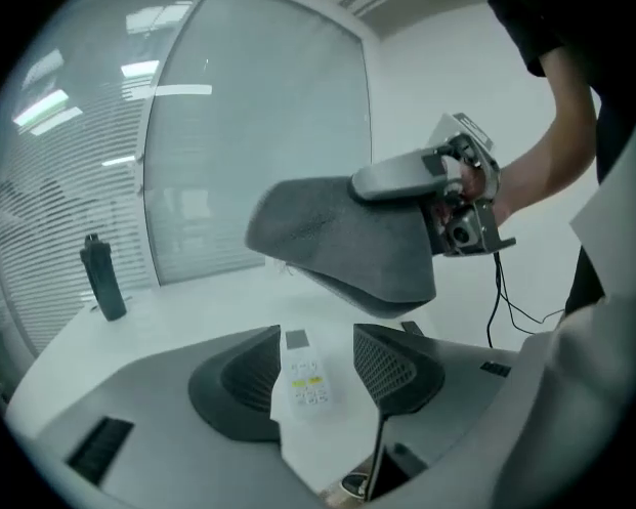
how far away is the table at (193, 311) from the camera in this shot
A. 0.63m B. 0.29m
B
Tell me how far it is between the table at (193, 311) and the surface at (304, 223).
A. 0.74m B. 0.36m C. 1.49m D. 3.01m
B
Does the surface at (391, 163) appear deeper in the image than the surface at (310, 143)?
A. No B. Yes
A
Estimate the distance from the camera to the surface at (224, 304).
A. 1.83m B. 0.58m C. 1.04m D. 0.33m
D
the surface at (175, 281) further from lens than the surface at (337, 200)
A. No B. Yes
B
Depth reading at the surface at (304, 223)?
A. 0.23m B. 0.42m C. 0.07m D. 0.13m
D
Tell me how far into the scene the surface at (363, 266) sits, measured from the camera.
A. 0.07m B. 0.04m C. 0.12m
C
